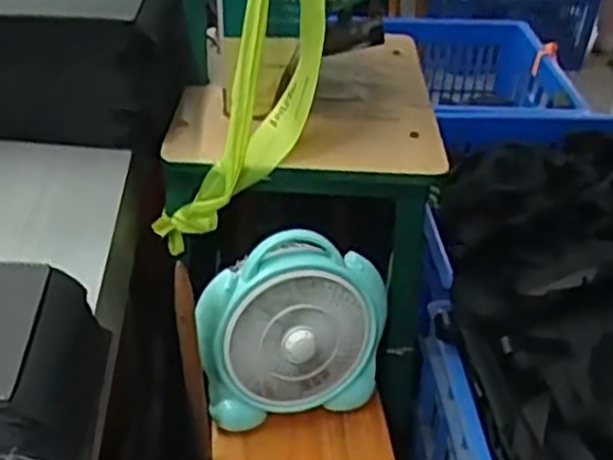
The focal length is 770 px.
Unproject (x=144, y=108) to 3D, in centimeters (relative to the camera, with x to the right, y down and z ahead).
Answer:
(-18.9, -14.1, 89.2)

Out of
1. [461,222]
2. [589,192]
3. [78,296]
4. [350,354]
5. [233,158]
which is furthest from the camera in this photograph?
[589,192]

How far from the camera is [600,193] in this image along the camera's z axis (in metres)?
1.489

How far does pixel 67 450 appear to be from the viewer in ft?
1.713

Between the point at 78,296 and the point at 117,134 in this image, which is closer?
the point at 78,296

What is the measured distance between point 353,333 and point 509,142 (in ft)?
2.486

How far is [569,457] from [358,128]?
1.470 feet

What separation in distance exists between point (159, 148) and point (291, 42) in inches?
7.90

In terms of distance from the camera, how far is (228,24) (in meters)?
0.917

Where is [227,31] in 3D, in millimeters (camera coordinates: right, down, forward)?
(-95, -237, 927)

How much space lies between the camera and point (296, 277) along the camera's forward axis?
892 mm

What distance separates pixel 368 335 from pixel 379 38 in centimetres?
39.6

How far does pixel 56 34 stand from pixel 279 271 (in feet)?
1.181

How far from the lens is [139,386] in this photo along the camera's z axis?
105.6cm

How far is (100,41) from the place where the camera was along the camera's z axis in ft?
2.735

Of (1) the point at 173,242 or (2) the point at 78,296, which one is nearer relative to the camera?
(2) the point at 78,296

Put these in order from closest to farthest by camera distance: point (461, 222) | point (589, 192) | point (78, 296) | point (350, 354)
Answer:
point (78, 296) < point (350, 354) < point (461, 222) < point (589, 192)

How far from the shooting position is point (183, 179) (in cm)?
91.9

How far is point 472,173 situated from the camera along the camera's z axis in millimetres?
1468

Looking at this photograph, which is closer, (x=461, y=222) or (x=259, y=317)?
(x=259, y=317)

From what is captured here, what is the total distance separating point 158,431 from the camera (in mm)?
1064

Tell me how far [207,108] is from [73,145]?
183 mm

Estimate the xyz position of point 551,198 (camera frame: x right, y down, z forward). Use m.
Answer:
(0.427, -0.055, 1.389)
